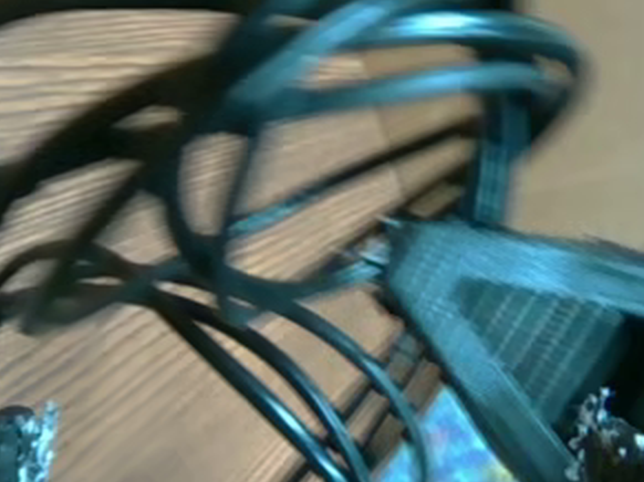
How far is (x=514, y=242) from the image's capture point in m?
0.149

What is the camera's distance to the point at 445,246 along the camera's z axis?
0.486 feet

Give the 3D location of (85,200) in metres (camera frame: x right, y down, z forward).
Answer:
(-0.151, -0.026, 0.457)

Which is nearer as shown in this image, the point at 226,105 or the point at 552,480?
the point at 226,105

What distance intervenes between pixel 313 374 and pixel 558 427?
0.473 meters

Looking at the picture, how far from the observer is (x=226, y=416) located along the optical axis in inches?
21.03

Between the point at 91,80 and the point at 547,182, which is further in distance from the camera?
the point at 547,182

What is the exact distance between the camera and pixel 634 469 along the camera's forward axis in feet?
0.273

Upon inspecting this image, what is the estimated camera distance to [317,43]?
87mm

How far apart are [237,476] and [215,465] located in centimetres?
2.7

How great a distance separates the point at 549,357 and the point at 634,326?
0.065 ft

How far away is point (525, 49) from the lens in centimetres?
11.1

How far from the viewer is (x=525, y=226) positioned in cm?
80.2

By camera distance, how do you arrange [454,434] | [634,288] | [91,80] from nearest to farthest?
1. [634,288]
2. [91,80]
3. [454,434]

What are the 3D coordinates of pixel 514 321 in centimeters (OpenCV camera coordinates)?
(4.1, 1.7, 15.4)

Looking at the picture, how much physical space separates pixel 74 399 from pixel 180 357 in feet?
0.304

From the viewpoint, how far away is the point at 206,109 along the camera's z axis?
0.302 feet

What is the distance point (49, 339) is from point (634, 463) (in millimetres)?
389

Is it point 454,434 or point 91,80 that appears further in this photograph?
point 454,434

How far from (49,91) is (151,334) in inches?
6.75

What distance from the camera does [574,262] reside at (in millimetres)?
151

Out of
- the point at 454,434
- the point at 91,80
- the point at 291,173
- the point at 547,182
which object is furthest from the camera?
the point at 454,434

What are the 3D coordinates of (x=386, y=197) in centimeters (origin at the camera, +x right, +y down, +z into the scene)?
(7.3, -5.0, 82.1)
